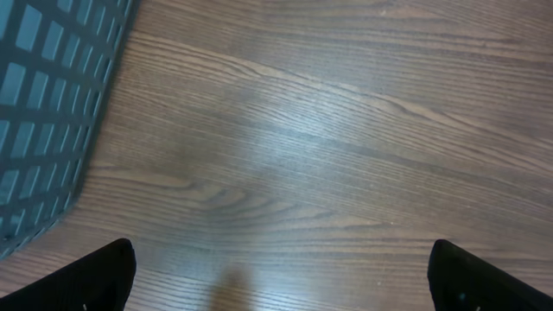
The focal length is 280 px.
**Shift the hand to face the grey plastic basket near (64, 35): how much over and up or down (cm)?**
Left 15.4 centimeters / up 6.2 centimeters.

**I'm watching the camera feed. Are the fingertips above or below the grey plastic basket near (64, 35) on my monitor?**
Below.

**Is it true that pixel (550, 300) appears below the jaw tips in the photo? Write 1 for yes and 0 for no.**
1.

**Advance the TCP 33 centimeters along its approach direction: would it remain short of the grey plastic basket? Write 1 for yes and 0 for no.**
0

